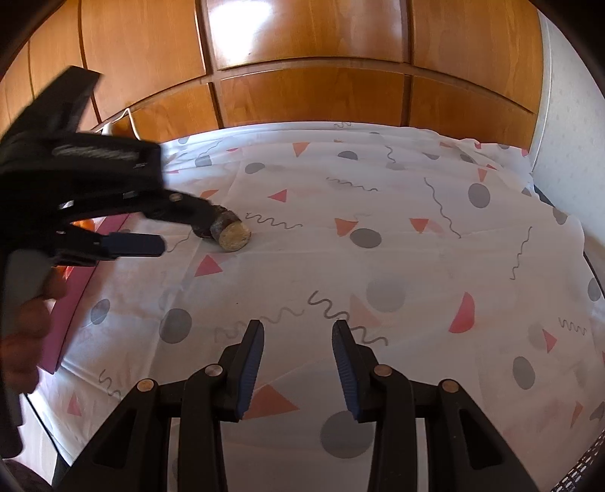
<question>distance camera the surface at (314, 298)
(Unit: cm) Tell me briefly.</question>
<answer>I'd estimate 17.3 cm.</answer>
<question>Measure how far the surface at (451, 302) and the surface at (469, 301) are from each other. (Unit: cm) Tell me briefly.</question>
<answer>Best guess: 1.8 cm.</answer>
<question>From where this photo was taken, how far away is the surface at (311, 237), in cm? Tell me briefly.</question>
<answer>It's about 21.7 cm away.</answer>
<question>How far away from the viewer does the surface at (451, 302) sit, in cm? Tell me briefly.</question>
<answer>I'd say 15.4 cm.</answer>
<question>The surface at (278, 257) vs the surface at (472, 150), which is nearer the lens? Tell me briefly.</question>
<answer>Pretty sure it's the surface at (278, 257).</answer>
